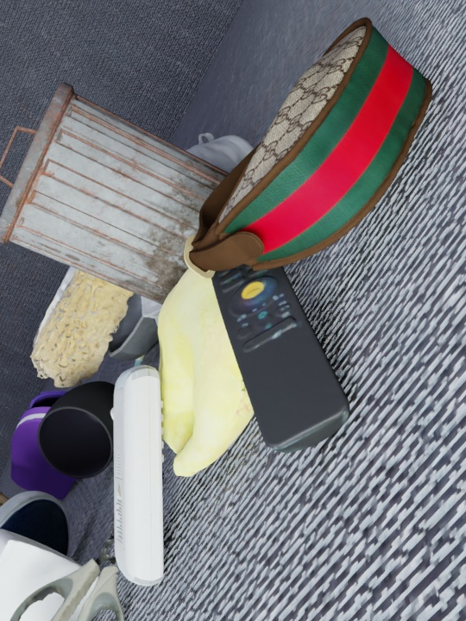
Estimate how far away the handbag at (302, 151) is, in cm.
44.7
